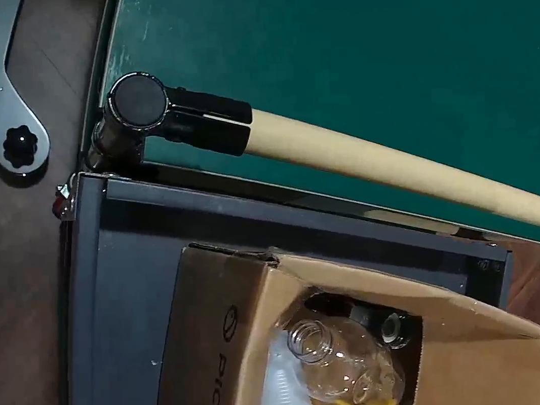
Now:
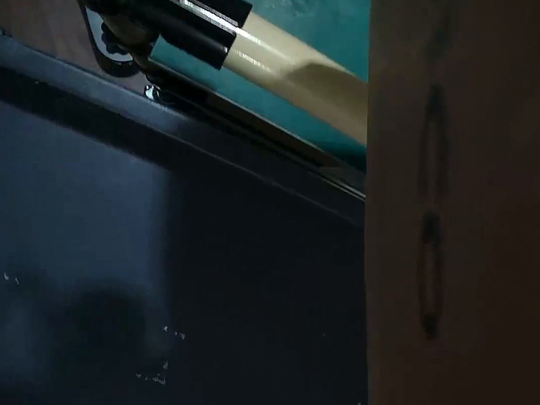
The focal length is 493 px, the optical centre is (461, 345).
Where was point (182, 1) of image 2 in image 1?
[203, 115]
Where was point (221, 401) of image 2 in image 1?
hidden
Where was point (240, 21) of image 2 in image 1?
[248, 119]
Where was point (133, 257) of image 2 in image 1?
hidden
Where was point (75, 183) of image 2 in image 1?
[136, 274]
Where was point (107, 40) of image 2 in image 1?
[12, 158]
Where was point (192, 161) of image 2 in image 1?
[217, 229]
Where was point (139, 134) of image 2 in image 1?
[172, 222]
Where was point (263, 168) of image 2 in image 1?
[287, 215]
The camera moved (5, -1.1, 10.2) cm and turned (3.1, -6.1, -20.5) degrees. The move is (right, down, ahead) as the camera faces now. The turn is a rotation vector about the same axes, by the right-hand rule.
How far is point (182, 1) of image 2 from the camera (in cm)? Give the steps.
In image 1: (203, 115)
Lens distortion: too large to triangulate
Estimated depth ≈ 17.6 cm
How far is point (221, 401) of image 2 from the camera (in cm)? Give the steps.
In image 1: hidden, so can't triangulate
Estimated depth ≈ 32.5 cm
